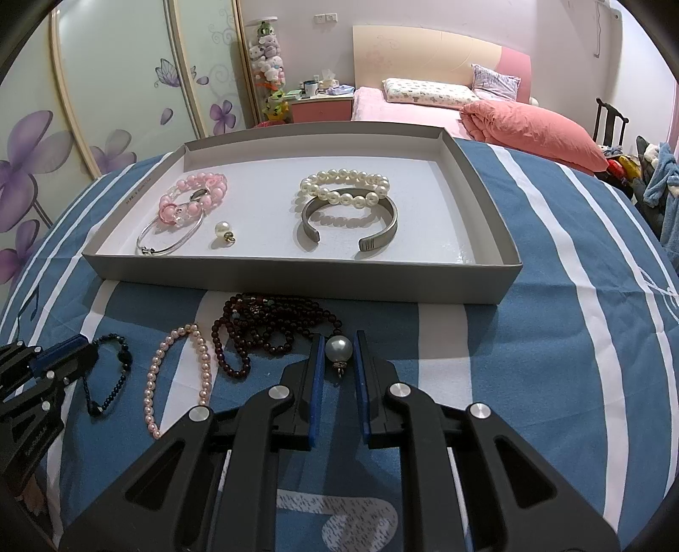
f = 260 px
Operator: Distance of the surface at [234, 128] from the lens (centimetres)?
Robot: Measured from the camera, the surface at [234, 128] is 164.9 cm away.
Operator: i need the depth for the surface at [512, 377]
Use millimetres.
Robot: The z-distance from the camera to the surface at [512, 377] is 108 mm.
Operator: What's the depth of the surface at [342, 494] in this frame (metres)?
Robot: In this image, the depth of the surface at [342, 494] is roughly 0.083 m.
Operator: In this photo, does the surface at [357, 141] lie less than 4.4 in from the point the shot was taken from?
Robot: No
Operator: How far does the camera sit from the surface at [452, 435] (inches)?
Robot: The surface at [452, 435] lies at roughly 2.5 in from the camera.
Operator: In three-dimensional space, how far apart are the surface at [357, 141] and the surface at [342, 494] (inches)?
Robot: The distance of the surface at [357, 141] from the surface at [342, 494] is about 11.7 in.
